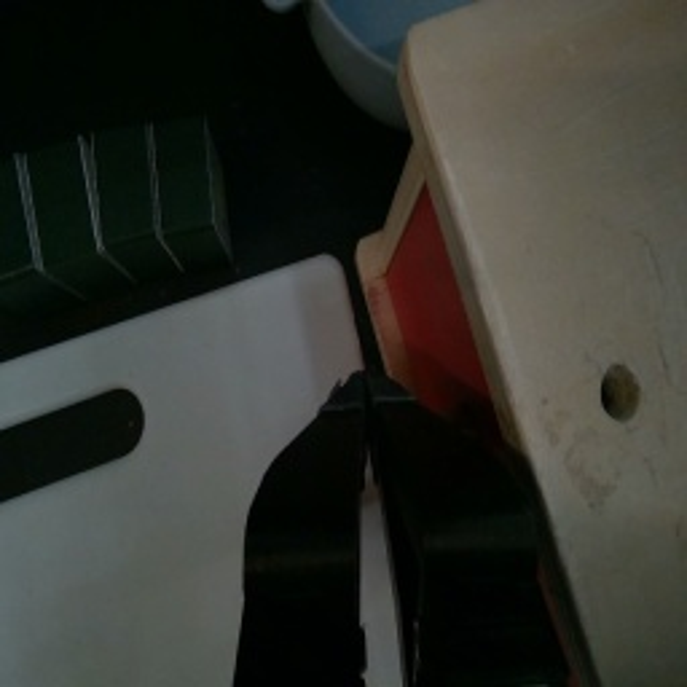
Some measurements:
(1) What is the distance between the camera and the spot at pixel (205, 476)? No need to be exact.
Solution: Approx. 17 centimeters
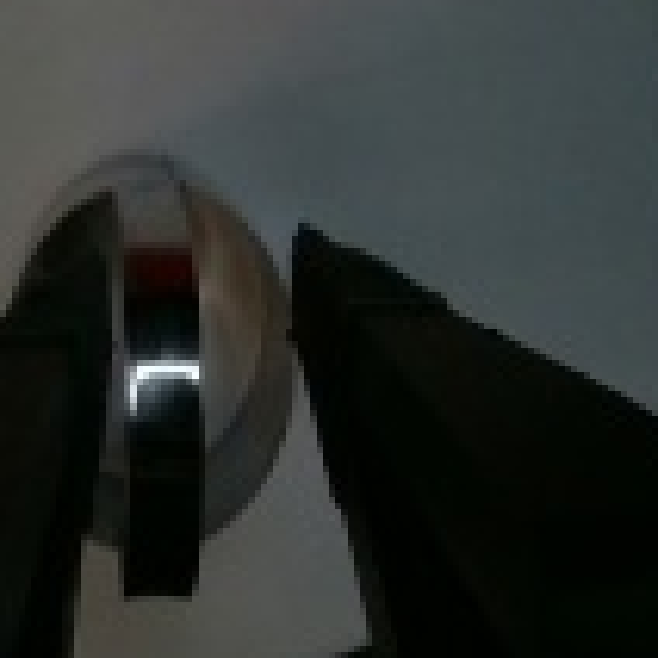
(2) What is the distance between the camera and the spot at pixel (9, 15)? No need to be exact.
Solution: Approx. 19 centimeters
